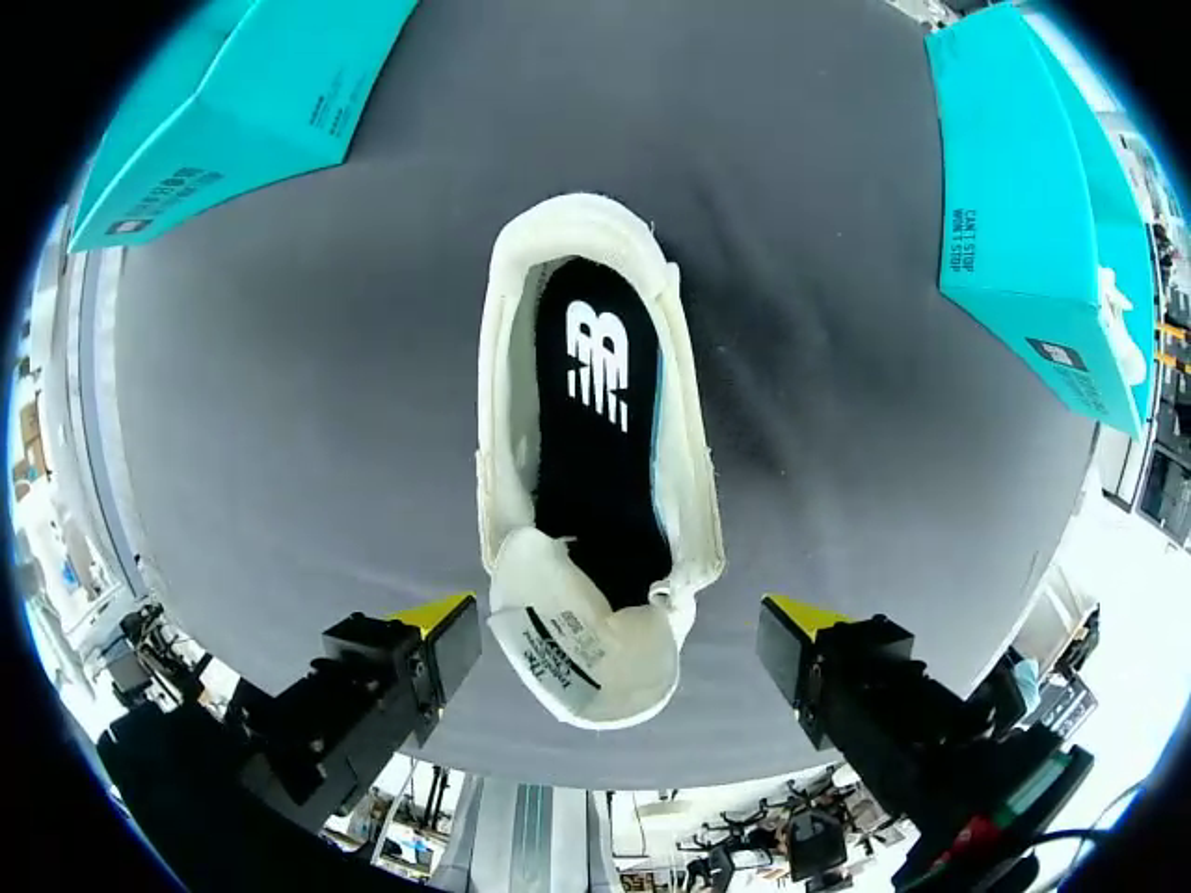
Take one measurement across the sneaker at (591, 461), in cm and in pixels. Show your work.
True span ≈ 8.1 cm
Opposite edges: (479, 472), (707, 450)
Apparent span = √((707 − 479)² + (472 − 450)²) = 229 px
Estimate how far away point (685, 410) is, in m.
0.131
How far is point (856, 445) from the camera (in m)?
0.235
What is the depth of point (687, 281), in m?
0.193
